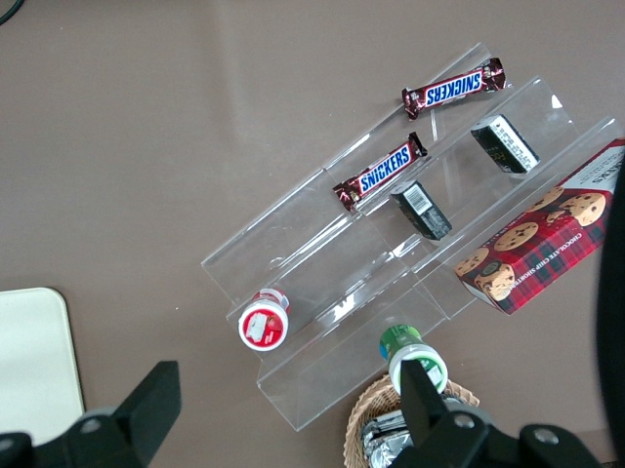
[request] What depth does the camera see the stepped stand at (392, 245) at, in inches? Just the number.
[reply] 23.6
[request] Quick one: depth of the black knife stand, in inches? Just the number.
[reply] no black knife stand in view
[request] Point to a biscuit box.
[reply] (548, 239)
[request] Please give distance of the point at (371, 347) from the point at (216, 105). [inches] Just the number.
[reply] 16.1
